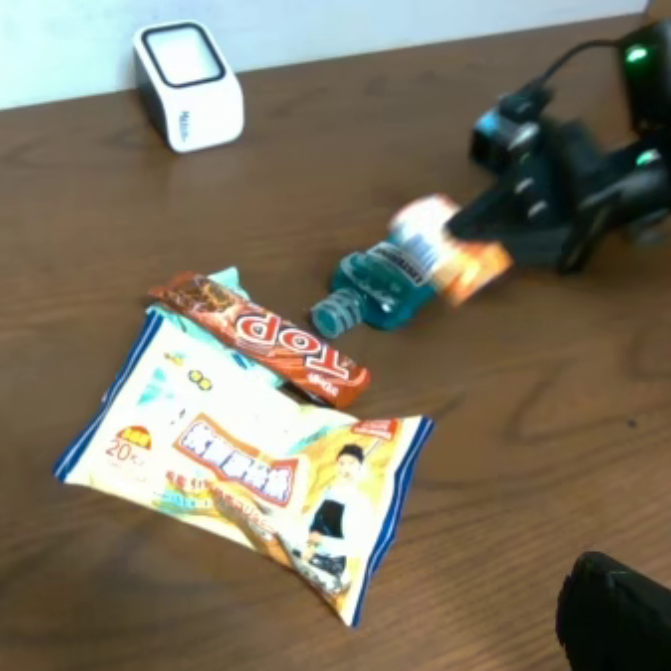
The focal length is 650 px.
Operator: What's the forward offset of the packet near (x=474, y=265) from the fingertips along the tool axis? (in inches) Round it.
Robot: Around 14 inches to go.
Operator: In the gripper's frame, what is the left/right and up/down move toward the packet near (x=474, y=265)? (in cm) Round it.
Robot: Move 15 centimetres right and 6 centimetres down.
